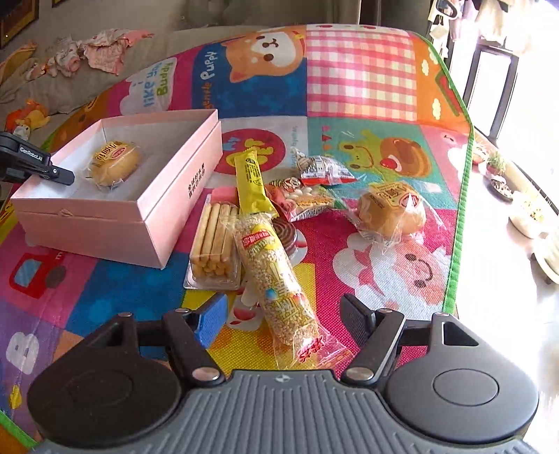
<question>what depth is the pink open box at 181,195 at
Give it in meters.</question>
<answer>0.219 m.</answer>
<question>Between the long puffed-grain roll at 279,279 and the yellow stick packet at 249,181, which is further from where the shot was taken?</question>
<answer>The yellow stick packet.</answer>
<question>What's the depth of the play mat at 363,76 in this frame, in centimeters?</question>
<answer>36.6 cm.</answer>
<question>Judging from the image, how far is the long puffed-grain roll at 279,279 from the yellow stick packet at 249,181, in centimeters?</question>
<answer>11.9 cm.</answer>
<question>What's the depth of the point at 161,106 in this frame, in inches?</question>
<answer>15.7 in.</answer>
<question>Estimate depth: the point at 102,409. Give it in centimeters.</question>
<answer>3.6 cm.</answer>
